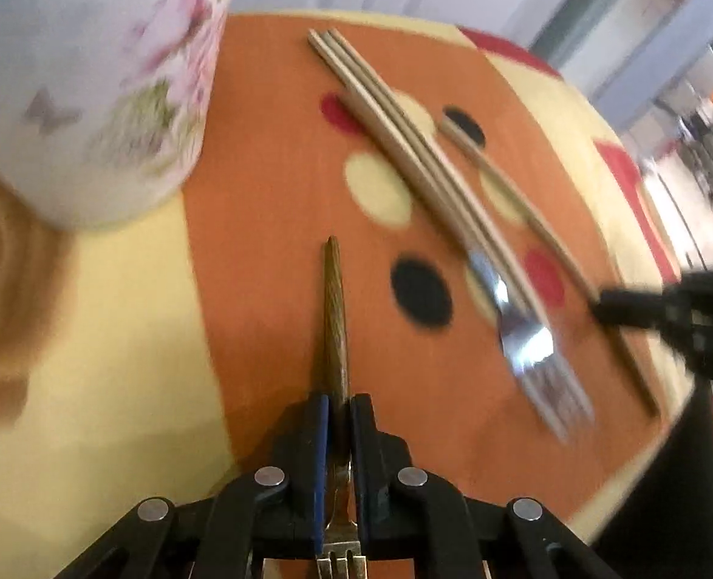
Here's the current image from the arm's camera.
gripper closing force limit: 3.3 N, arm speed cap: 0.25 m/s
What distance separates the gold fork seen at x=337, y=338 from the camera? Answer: 133 mm from the camera.
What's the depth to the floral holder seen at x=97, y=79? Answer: It's roughly 63 mm from the lens.
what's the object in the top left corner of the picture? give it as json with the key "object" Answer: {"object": "white container with a pink floral pattern"}
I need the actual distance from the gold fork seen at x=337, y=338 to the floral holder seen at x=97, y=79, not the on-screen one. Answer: I get 112 mm.
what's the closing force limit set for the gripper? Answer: the gripper's closing force limit is 3.3 N.
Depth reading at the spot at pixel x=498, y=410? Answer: 145 mm, roughly.
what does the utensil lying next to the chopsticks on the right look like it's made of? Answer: shiny silver metal
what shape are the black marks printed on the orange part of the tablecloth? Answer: they're round dots.
